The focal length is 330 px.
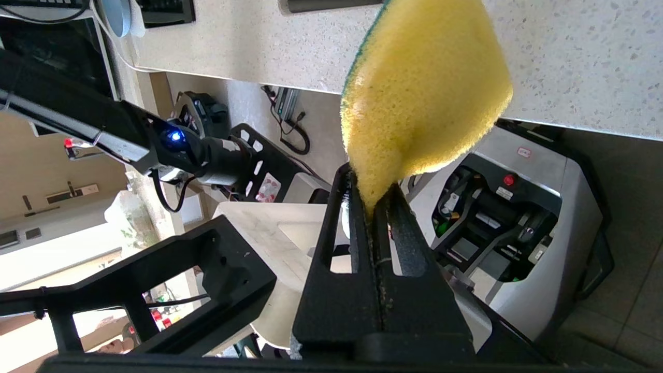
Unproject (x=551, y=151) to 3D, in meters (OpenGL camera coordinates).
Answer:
(0.532, 0.086, -0.803)

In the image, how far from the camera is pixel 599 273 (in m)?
0.830

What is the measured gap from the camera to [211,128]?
2306 millimetres

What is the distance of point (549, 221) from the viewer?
958mm

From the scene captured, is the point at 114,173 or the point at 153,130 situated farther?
the point at 114,173

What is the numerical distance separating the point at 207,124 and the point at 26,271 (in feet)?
6.499

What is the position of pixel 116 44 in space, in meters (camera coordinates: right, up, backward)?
(-0.703, 0.463, -1.079)

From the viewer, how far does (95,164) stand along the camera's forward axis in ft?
9.889

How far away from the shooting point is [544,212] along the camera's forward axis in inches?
36.86

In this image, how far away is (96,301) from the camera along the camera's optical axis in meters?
0.251

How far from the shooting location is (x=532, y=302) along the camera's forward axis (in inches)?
36.38

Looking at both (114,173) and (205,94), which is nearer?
(205,94)

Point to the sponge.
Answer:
(424, 93)

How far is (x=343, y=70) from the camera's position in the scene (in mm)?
411

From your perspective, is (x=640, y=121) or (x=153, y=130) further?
(x=153, y=130)

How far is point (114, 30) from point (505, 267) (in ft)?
4.633

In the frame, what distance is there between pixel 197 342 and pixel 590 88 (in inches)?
13.10

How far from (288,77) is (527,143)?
65.5 cm
